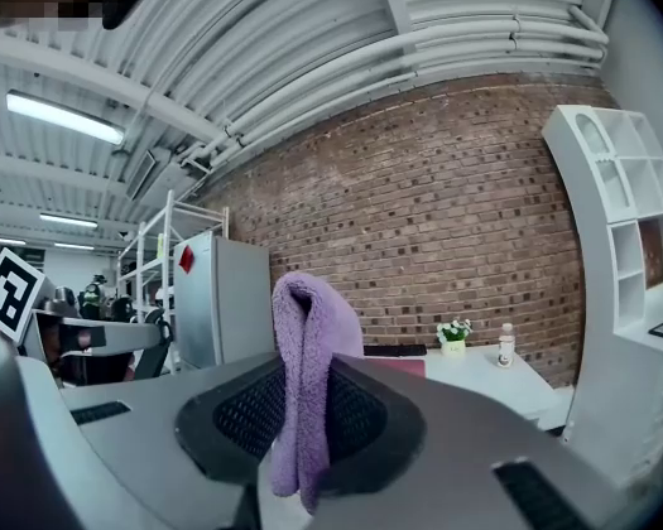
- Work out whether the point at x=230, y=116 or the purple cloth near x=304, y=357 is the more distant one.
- The point at x=230, y=116
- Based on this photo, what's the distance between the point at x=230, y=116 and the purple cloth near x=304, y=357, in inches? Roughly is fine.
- 90 in
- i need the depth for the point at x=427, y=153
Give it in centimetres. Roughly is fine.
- 109 cm
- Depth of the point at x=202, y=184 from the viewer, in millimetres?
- 2026 mm
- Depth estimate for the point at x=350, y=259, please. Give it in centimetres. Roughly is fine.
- 126 cm
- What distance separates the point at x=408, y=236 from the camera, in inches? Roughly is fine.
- 44 in
